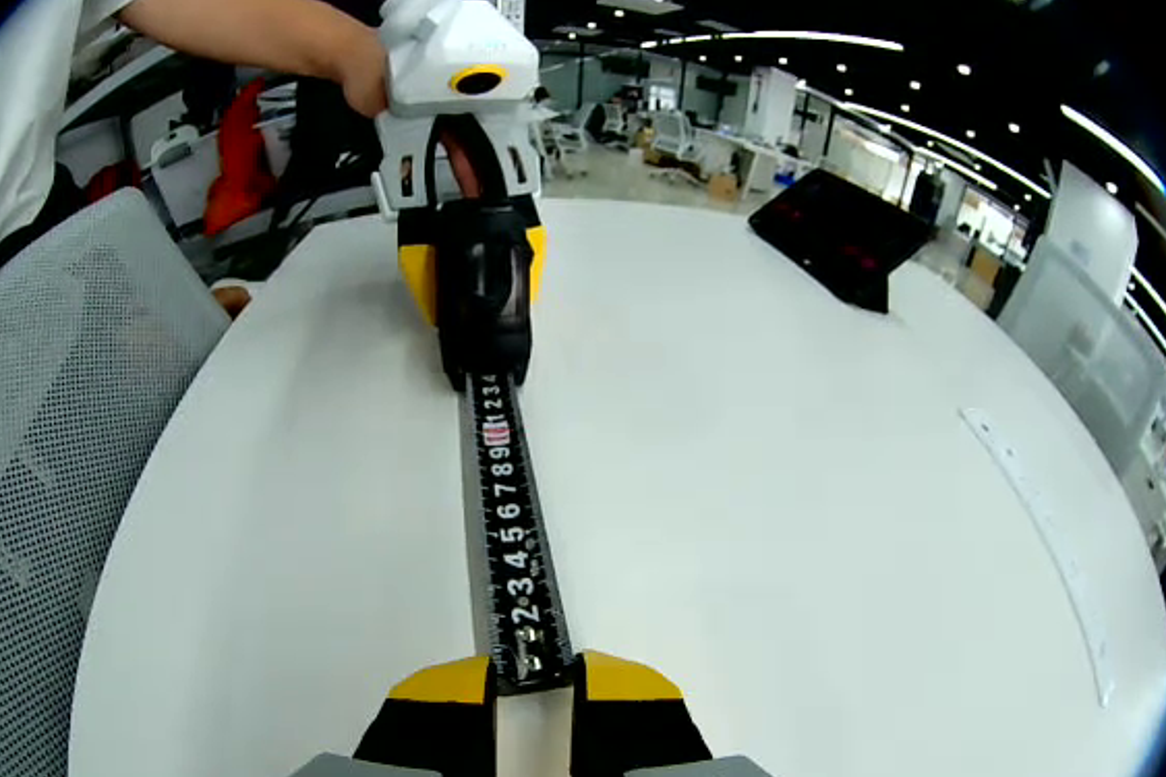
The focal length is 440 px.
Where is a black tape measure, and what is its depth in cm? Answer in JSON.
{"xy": [522, 614], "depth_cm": 12.4}
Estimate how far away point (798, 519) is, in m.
0.167
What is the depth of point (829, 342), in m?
0.277
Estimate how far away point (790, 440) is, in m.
0.202
